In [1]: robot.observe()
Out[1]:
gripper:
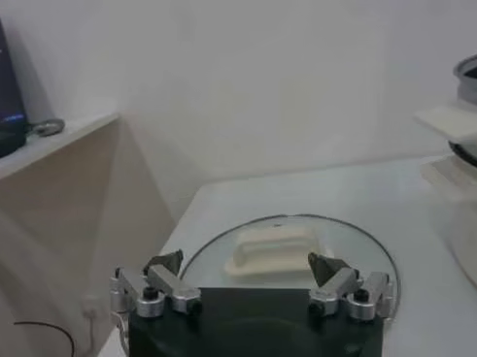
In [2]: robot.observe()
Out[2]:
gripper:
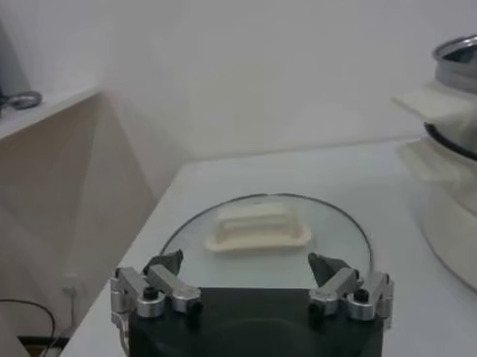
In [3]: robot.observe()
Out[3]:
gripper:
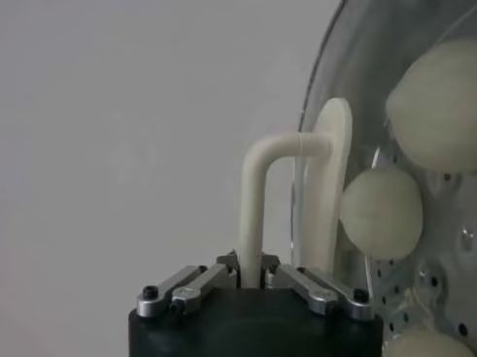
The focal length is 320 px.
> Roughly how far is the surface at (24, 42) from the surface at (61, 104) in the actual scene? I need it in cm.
I get 9.9 cm.
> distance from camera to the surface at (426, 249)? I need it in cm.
24.5 cm from the camera.
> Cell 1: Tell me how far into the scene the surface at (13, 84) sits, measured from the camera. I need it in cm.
71.9 cm from the camera.
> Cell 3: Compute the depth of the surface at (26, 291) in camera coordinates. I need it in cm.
That's 53.7 cm.
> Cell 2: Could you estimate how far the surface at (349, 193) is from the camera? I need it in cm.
I'd estimate 52.0 cm.
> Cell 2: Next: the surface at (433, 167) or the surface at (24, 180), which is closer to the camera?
It looks like the surface at (433, 167) is nearer.
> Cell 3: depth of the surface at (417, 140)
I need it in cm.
Approximately 19.4 cm.
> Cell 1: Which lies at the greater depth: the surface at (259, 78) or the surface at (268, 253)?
The surface at (259, 78) is farther.
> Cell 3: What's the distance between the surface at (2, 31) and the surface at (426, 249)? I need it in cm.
Estimated: 59.7 cm.
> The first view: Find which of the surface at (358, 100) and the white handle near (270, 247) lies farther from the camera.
The surface at (358, 100) is deeper.
